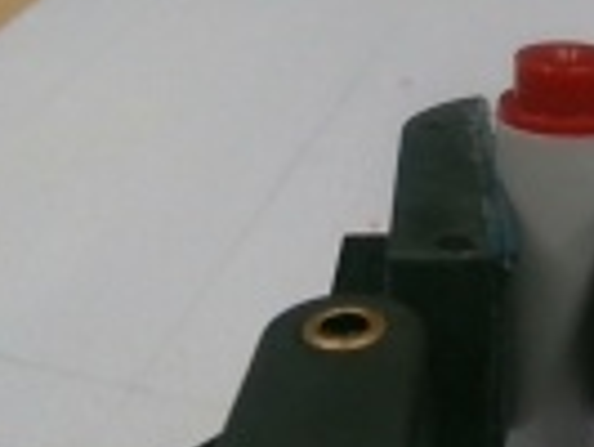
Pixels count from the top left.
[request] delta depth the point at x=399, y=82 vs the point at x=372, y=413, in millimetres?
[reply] 252 millimeters
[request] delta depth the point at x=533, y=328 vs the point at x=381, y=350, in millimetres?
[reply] 21 millimeters
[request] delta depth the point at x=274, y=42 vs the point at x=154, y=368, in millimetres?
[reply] 112 millimeters
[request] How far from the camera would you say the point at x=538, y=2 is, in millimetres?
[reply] 342 millimeters
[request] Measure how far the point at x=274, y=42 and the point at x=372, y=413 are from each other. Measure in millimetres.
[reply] 297 millimeters
